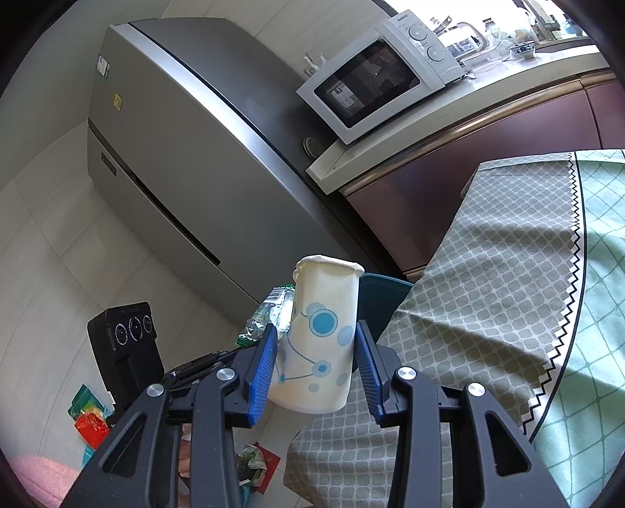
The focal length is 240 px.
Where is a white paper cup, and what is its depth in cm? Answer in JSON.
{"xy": [311, 378], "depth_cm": 10.6}
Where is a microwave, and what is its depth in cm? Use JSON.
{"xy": [383, 73], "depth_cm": 46.8}
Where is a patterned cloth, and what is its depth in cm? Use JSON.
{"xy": [495, 311], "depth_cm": 14.7}
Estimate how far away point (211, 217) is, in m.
0.705
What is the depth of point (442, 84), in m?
0.418
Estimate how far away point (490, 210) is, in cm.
21.4
